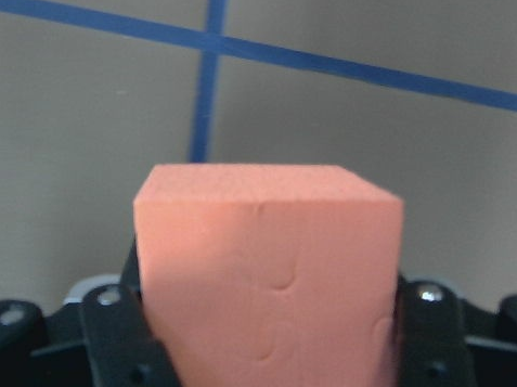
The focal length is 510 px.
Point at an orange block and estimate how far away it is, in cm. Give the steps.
Position in the image: (268, 260)
Endpoints: (141, 280), (396, 280)
Apparent span = 396 − 141 = 255 px
Real span ≈ 5.3 cm
Distance from the camera = focal length × real span / apparent span = 510 × 5.3 / 255 = 10.6 cm
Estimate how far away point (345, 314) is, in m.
0.108
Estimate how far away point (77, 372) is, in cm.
10.0
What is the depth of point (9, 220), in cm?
25.0
